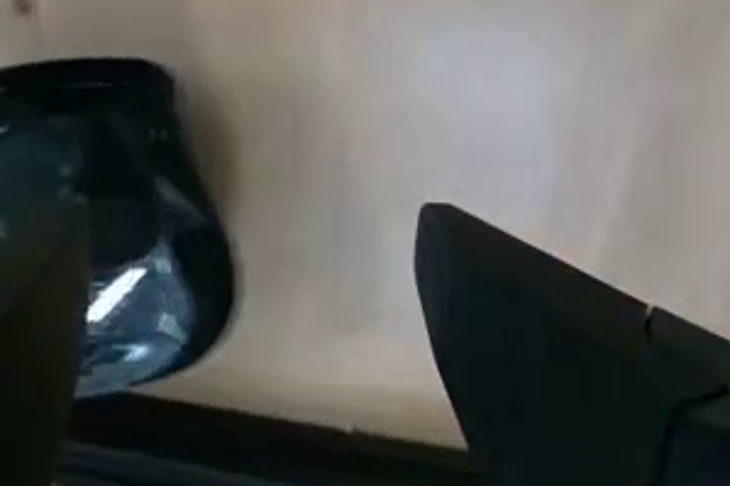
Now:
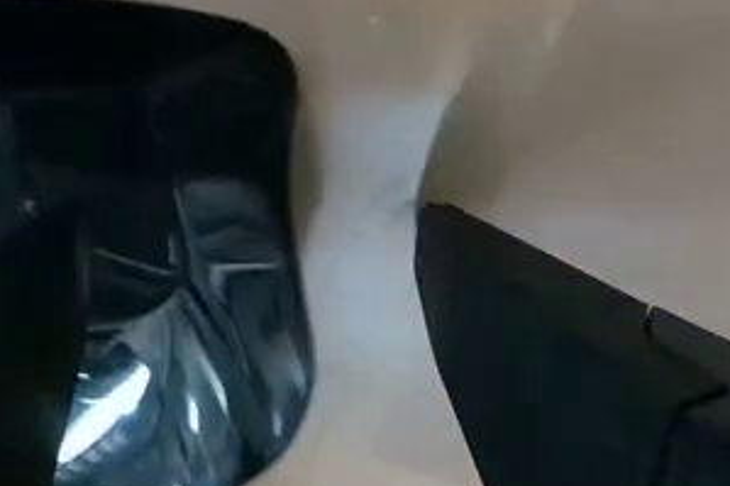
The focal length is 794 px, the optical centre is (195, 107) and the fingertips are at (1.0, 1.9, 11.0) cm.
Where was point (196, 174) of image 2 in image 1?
[153, 154]
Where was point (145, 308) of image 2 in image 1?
[138, 254]
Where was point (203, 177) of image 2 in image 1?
[158, 155]
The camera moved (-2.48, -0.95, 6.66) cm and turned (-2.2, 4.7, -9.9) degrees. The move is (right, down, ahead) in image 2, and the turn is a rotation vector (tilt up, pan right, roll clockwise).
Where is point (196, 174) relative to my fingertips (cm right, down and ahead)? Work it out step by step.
Same point in image 1: (153, 154)
Lens distortion: small
Without the rotation = (153, 154) rotated by (2.2, -4.7, 9.9) degrees = (83, 110)
Parallax in x = 83 - 196 = -113 px
Pixels from centre = 83 - 195 = -112 px
Depth = (focal length * move right - pixels from centre * move ahead) / parallax = (794 * (-2.48) - (-112) * 6.66) / (-113) = (-1969.12 - (-745.92)) / (-113) = -1223.2 / (-113) = 10.8 cm
Right of the camera = (x - centre x) * depth / focal length = (196 - 195) * 10.8 / 794 = 0.0 cm
Down from the camera = (y - centre y) * depth / focal length = (174 - 107) * 10.8 / 794 = 0.9 cm
From the fingertips = (right, down, depth) - fingertips = (0.0, 0.9, 10.8) - (1.0, 1.9, 11.0) = (-1.0, -1.0, -0.2) cm
Between the fingers? yes
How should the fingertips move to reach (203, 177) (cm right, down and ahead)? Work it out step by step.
Same point in image 1: (158, 155)
Lens distortion: small
Without the rotation = (158, 155) rotated by (2.2, -4.7, 9.9) degrees = (88, 112)
Parallax in x = 88 - 203 = -115 px
Pixels from centre = 88 - 195 = -107 px
Depth = (focal length * move right - pixels from centre * move ahead) / parallax = (794 * (-2.48) - (-107) * 6.66) / (-115) = (-1969.12 - (-712.62)) / (-115) = -1256.5 / (-115) = 10.9 cm
Right of the camera = (x - centre x) * depth / focal length = (203 - 195) * 10.9 / 794 = 0.1 cm
Down from the camera = (y - centre y) * depth / focal length = (177 - 107) * 10.9 / 794 = 1.0 cm
From the fingertips = (right, down, depth) - fingertips = (0.1, 1.0, 10.9) - (1.0, 1.9, 11.0) = (-0.9, -0.9, -0.1) cm
Between the fingers? yes
